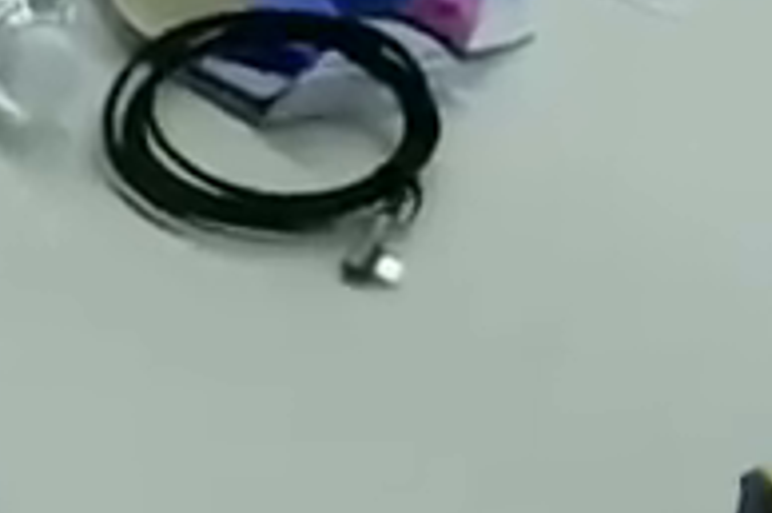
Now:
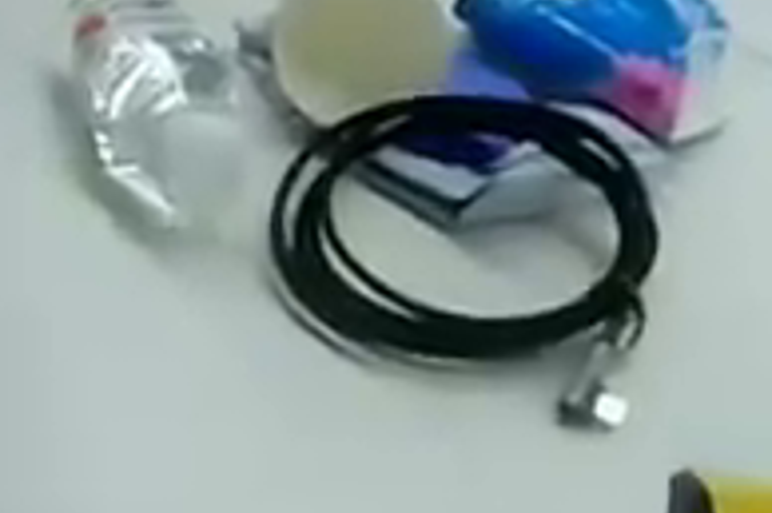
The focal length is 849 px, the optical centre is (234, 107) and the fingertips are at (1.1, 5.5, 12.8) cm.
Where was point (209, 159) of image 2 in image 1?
[50, 67]
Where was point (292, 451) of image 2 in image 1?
[119, 304]
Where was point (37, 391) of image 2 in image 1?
out of view
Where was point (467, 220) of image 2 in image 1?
[273, 115]
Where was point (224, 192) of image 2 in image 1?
[63, 95]
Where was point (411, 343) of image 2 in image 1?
[222, 217]
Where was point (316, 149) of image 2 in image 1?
[143, 57]
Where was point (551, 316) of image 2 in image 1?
[340, 192]
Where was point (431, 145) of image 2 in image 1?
[247, 53]
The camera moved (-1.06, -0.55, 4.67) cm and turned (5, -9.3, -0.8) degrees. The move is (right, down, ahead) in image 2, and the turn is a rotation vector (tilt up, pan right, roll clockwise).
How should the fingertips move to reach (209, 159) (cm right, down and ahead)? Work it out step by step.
Match in image 1: (50, 67)
Lens distortion: too large to triangulate
Estimated depth ~ 27.5 cm
Right of the camera = (x - centre x) * depth / focal length = (209 - 234) * 27.5 / 849 = -0.8 cm
Down from the camera = (y - centre y) * depth / focal length = (159 - 107) * 27.5 / 849 = 1.7 cm
Offset = (right, down, depth) - fingertips = (-0.8, 1.7, 27.5) - (1.1, 5.5, 12.8) = (-1.9, -3.8, 14.7) cm
Between the fingers? no
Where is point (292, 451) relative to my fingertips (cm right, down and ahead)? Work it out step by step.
Match in image 1: (119, 304)
Lens distortion: too large to triangulate
Estimated depth ~ 20.7 cm
Right of the camera ~ 1.5 cm
Down from the camera ~ 9.0 cm
Offset = (right, down, depth) - fingertips = (1.5, 9.0, 20.7) - (1.1, 5.5, 12.8) = (0.4, 3.5, 7.9) cm
Between the fingers? no
